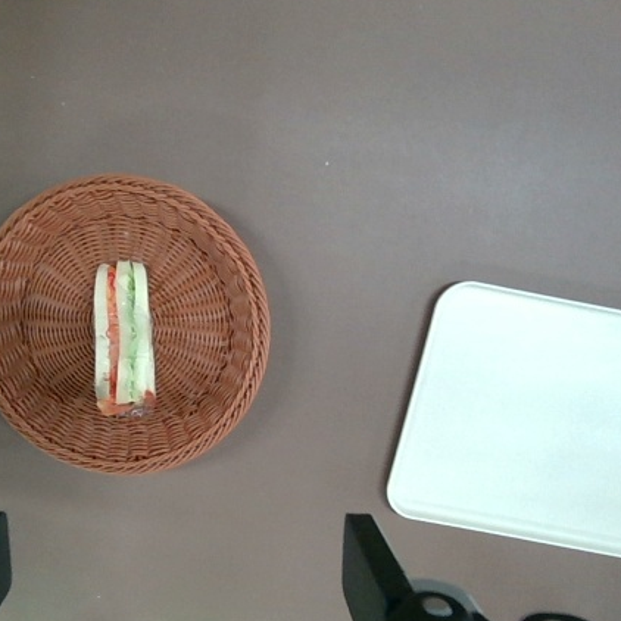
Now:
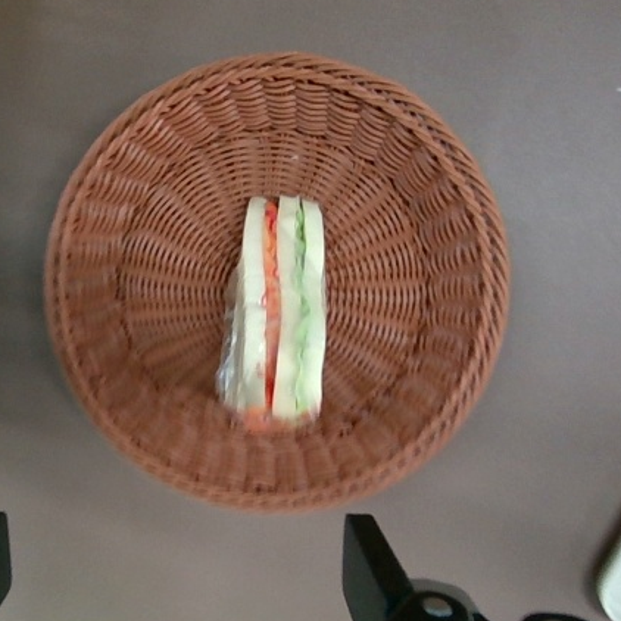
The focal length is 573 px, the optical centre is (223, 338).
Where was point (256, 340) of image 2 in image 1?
[103, 358]
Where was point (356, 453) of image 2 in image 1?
[199, 423]
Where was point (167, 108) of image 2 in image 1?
[32, 217]
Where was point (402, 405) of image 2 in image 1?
[224, 386]
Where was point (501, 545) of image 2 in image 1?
[319, 475]
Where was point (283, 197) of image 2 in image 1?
[119, 262]
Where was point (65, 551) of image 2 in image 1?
[17, 531]
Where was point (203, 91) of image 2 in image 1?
[53, 204]
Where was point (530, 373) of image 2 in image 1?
[312, 353]
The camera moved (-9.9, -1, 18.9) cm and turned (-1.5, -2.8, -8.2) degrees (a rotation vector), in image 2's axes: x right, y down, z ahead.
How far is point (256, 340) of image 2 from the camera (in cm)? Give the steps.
Match in image 1: (103, 358)
Lens distortion: small
Corrected for the turn = (103, 358) rotated by (1.5, 2.8, 8.2) degrees = (131, 328)
Parallax in x = 131 - 256 = -125 px
Pixels from centre = 131 - 223 = -92 px
Depth = (focal length · move right - pixels from centre · move ahead) / parallax = (573 · (-9.9) - (-92) · 18.9) / (-125) = (-5672.7 - (-1738.8)) / (-125) = -3933.9 / (-125) = 31.5 cm
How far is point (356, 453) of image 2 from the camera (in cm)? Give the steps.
Match in image 1: (199, 423)
Lens distortion: small
Corrected for the turn = (199, 423) rotated by (1.5, 2.8, 8.2) degrees = (216, 405)
Parallax in x = 216 - 356 = -140 px
Pixels from centre = 216 - 223 = -7 px
Depth = (focal length · move right - pixels from centre · move ahead) / parallax = (573 · (-9.9) - (-7) · 18.9) / (-140) = (-5672.7 - (-132.3)) / (-140) = -5540.4 / (-140) = 39.6 cm
